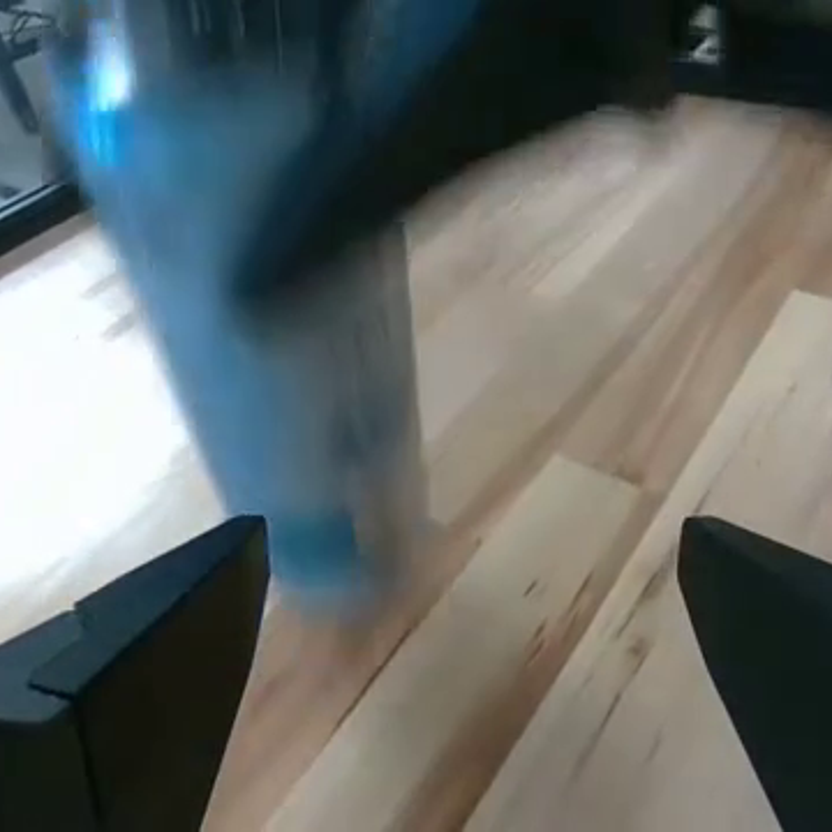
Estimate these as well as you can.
Prompt: Looking at the gripper, is the can at column 280, row 347 off to its left or its right?
A) left B) right
Response: A

Prompt: Guess how far the can at column 280, row 347 is from the lens.
A) 24.0 cm B) 13.2 cm
Response: B

Prompt: Up-down offset from the TCP line to the can at column 280, row 347, per the wrist camera?
A) 2.2 cm down B) 2.2 cm up
Response: B

